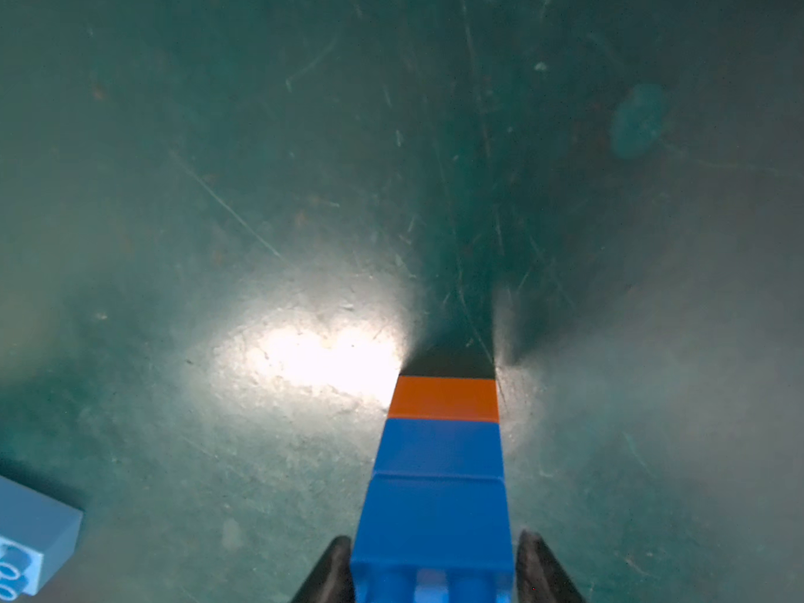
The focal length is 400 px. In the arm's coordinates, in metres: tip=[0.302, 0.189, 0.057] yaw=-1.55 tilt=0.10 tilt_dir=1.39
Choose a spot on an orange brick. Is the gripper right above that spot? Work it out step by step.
Orange brick: pixel (426, 397)
Going straight down, the gripper lands at: (421, 564)
Gap right in the image ≈ -0.002 m
Gap up in the image ≈ 0.022 m
Image right, in the arm's axes = (cos(yaw), sin(yaw)) = (cos(-1.55), sin(-1.55)) = (0.021, -1.000)
Image up, in the arm's axes = (-sin(yaw), cos(yaw)) = (1.000, 0.021)
Move = gap right · image right + gap up · image up = -0.002 · (0.021, -1.000) + 0.022 · (1.000, 0.021) = (0.022, 0.002) m
New position = tip + move = (0.302, 0.189) + (0.022, 0.002) = (0.324, 0.191) m
Length of the move = √(0.022² + 0.002²) = 0.022 m
Lined up (within 0.02 m)? 0.022 ≥ 0.02, so no
